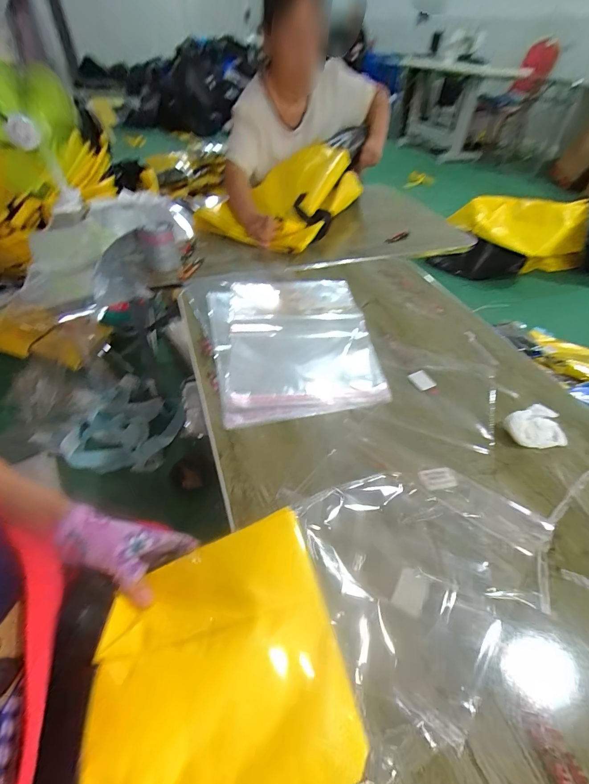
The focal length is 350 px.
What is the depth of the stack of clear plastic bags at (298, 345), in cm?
67.2
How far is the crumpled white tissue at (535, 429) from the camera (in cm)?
52.3
